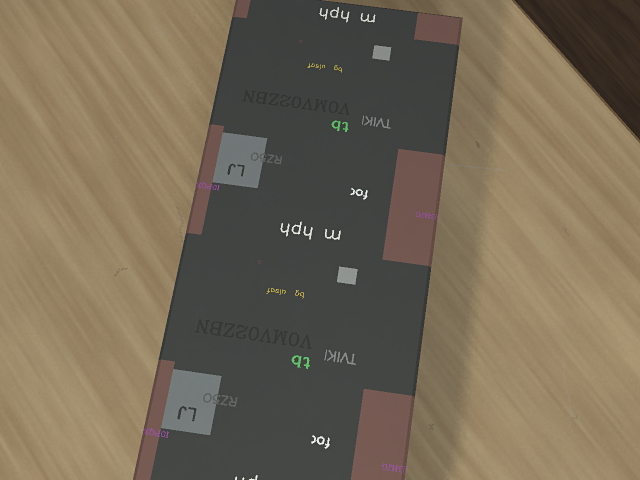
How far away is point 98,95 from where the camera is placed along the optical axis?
17.50 inches

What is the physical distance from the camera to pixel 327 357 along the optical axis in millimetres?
304

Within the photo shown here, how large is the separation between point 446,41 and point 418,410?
0.12m

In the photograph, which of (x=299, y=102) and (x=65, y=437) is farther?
(x=65, y=437)

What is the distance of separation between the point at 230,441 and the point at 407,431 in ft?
0.14

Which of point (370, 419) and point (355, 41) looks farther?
point (355, 41)

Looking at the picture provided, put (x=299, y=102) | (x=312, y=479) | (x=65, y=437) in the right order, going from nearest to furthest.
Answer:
1. (x=312, y=479)
2. (x=299, y=102)
3. (x=65, y=437)

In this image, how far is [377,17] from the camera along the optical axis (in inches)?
13.55

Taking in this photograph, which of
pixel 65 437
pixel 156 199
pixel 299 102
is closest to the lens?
pixel 299 102

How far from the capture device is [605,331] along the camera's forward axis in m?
0.41

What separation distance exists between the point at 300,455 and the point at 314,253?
0.169 ft

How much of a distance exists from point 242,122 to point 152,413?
0.266ft

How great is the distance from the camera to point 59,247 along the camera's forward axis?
0.42 m

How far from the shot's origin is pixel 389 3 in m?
0.46

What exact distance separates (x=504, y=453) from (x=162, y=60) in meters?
0.18

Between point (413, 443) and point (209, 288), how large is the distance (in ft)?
0.36

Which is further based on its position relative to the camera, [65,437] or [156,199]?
[156,199]

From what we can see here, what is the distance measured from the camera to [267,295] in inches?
12.25

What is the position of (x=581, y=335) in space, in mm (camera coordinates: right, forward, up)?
(84, 407, -31)

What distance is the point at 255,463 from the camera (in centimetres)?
29.4

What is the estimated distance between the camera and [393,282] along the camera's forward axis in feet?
1.02

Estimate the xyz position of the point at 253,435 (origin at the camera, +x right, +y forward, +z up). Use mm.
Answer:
(-16, 297, -46)

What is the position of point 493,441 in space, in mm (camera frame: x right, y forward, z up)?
(54, 393, -63)
